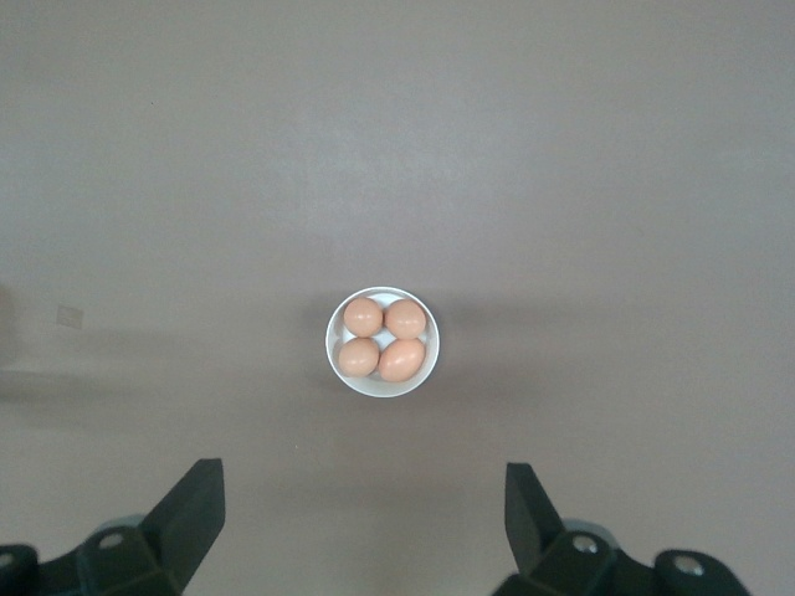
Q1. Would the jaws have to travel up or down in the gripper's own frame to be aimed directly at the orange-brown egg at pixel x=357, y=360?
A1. In the tool frame, pointing straight at the orange-brown egg at pixel x=357, y=360 requires the gripper to move down.

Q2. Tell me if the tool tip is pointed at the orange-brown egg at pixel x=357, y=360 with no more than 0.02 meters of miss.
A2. no

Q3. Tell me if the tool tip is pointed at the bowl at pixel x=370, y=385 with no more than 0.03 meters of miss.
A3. no

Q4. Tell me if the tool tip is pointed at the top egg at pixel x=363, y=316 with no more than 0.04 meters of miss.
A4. yes

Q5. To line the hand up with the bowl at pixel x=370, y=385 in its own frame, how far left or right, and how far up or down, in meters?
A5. The in-plane displacement from the gripper axis to the bowl at pixel x=370, y=385 amounts to 0.018 meters left and 0.072 meters down.

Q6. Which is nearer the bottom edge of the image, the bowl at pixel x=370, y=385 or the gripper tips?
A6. The gripper tips are nearer the bottom of the image than the bowl at pixel x=370, y=385.

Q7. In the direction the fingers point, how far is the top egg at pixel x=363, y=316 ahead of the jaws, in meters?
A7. Projected onto the approach axis, the distance from the fingertips to the top egg at pixel x=363, y=316 comes to 0.332 meters.

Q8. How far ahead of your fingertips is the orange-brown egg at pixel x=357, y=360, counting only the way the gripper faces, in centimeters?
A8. Along the tool axis, the orange-brown egg at pixel x=357, y=360 sits beyond the tool tip by 33.1 centimeters.

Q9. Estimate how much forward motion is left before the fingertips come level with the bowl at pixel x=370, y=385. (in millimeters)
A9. Projected onto the approach axis, the distance from the fingertips to the bowl at pixel x=370, y=385 comes to 346 millimeters.

